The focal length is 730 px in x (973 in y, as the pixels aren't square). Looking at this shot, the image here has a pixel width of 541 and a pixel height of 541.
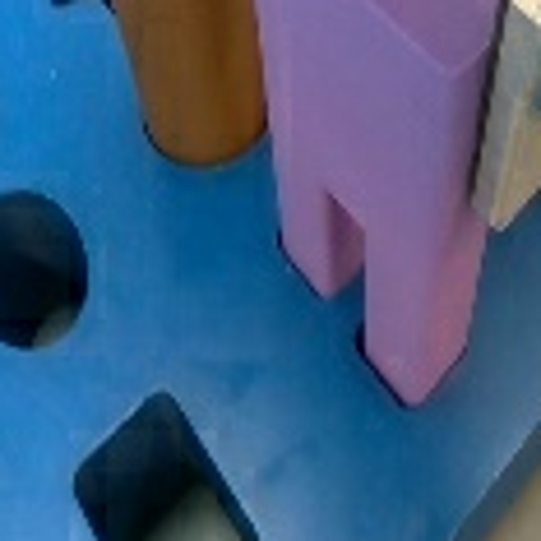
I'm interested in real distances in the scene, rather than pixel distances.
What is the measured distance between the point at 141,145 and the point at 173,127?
0.062 ft

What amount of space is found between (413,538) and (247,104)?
0.337ft

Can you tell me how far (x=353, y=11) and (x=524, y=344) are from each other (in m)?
0.093

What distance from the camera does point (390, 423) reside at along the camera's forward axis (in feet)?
0.594

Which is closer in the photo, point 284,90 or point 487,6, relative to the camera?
point 487,6

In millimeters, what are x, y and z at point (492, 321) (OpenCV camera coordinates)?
(59, 10, 189)

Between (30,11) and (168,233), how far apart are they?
0.092 meters

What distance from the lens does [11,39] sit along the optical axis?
253mm

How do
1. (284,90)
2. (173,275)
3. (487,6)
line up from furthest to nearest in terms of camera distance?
1. (173,275)
2. (284,90)
3. (487,6)

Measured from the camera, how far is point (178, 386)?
0.192m

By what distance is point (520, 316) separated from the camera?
0.188m

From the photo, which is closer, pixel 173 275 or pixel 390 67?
pixel 390 67

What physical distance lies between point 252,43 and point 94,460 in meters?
0.093

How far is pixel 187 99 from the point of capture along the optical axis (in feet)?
0.665

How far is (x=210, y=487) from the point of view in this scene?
0.739ft

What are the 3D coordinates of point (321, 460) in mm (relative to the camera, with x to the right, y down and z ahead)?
(13, 35, 180)

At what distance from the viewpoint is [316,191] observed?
0.571 feet

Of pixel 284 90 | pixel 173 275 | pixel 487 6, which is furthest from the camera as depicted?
pixel 173 275

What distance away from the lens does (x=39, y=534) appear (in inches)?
7.13

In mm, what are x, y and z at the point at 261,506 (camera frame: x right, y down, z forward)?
(-2, 42, 177)

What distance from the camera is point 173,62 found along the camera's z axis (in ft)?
0.638

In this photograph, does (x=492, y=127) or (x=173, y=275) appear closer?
(x=492, y=127)

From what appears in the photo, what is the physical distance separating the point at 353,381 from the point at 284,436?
21 millimetres
